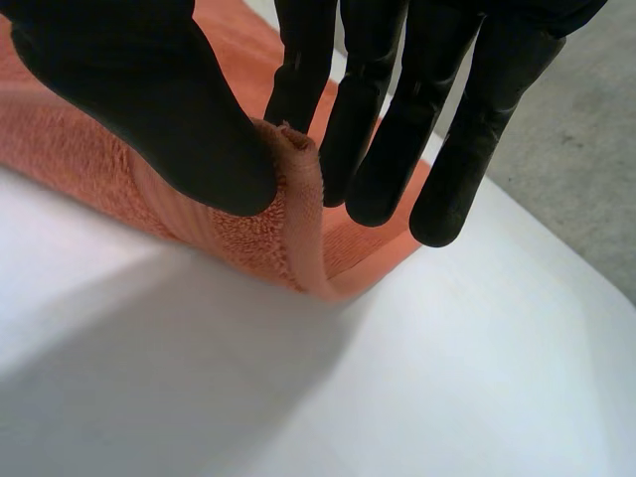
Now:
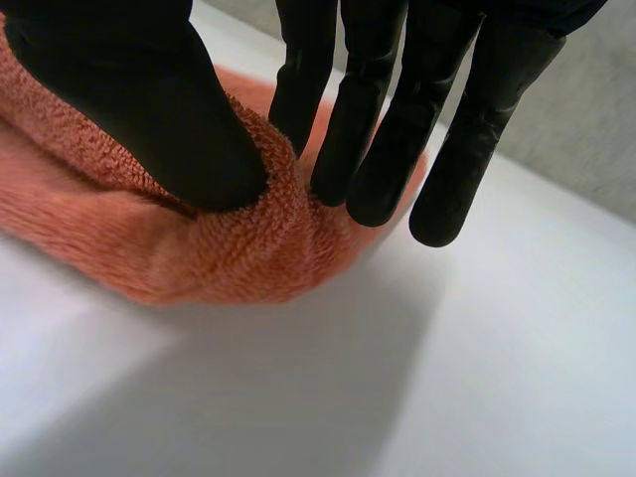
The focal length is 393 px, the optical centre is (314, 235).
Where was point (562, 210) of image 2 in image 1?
hidden
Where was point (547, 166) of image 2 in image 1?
hidden
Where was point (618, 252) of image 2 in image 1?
[500, 235]
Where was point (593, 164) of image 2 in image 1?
[512, 157]
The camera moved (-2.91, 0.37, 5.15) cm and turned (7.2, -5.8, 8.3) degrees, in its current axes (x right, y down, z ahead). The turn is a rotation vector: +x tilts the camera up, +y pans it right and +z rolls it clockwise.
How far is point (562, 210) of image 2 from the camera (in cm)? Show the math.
Match in image 1: hidden, so can't triangulate
Depth: about 40.7 cm
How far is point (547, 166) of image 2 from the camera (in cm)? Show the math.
Match in image 1: hidden, so can't triangulate
Depth: about 53.5 cm
